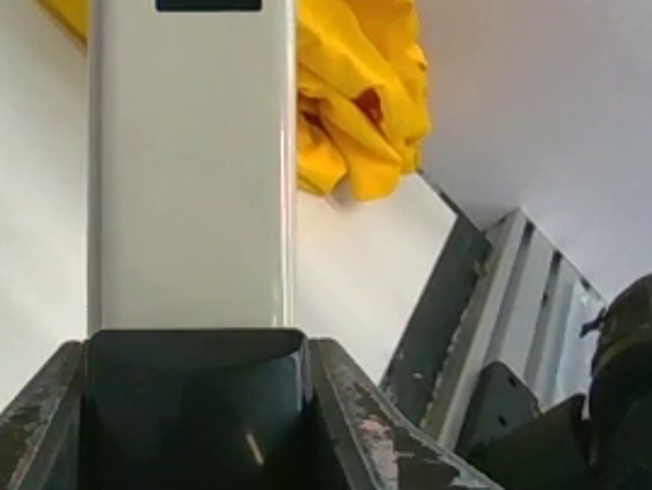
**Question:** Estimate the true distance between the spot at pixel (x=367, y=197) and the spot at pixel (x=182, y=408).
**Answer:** 47.8 cm

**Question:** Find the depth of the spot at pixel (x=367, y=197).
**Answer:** 58.8 cm

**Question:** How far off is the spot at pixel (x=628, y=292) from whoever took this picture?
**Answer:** 49.3 cm

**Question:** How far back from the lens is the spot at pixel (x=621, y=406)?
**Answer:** 44.6 cm

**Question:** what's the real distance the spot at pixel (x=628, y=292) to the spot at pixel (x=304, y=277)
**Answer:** 15.1 cm

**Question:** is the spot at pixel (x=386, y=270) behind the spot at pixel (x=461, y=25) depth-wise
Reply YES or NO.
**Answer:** NO

